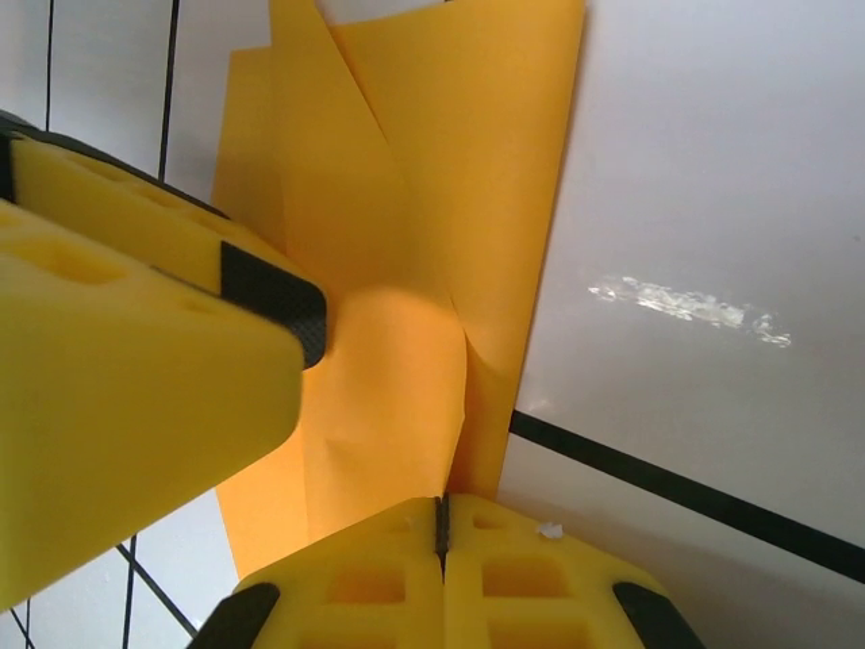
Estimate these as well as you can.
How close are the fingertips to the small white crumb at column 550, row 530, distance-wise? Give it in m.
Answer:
Close to 0.02 m.
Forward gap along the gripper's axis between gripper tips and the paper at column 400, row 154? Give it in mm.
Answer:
The paper at column 400, row 154: 33 mm.
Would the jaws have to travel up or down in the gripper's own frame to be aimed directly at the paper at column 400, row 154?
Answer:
You'd move up.
